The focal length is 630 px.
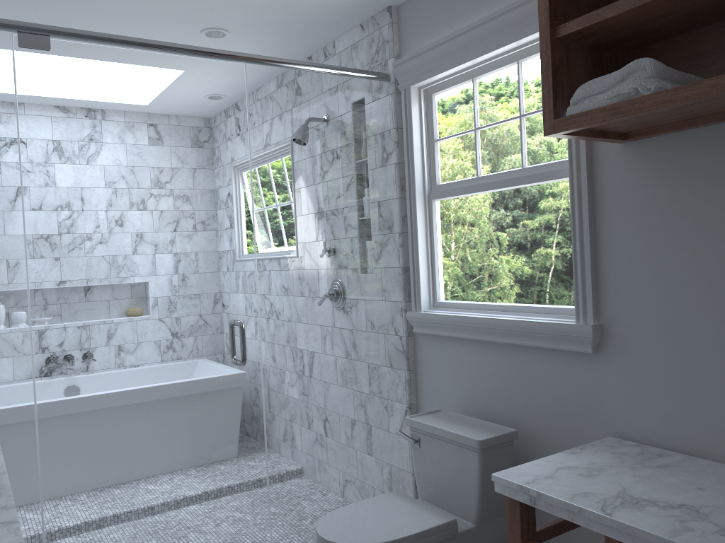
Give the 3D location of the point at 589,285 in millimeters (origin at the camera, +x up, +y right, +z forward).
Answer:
(-46, 751, 2079)

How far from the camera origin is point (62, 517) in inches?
174

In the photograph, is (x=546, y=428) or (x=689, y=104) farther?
(x=546, y=428)

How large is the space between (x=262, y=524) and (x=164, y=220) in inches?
136

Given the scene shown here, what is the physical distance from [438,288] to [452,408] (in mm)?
533

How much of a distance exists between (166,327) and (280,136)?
7.78ft

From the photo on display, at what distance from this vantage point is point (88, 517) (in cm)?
442

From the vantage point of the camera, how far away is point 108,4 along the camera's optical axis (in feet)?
8.96

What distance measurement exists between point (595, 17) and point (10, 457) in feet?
16.0

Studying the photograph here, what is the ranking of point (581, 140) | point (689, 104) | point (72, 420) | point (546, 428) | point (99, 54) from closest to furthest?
point (689, 104) < point (581, 140) < point (546, 428) < point (72, 420) < point (99, 54)

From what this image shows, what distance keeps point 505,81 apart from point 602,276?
13925 millimetres

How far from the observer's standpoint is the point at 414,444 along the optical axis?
254 centimetres

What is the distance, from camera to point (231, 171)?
708cm

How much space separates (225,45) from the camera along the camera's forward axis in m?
3.32

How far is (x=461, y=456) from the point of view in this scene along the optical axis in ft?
7.56

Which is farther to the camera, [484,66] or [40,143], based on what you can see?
[40,143]

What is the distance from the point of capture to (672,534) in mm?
1342

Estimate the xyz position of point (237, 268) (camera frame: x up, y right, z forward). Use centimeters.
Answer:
(3, -131, 660)

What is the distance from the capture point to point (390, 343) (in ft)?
18.4

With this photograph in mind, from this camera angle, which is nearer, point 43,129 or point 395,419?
point 395,419

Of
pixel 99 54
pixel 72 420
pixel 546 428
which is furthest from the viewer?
pixel 99 54

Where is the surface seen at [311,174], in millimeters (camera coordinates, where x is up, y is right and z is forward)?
(1003, -533, 6515)

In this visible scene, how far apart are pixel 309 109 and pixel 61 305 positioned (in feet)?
10.5
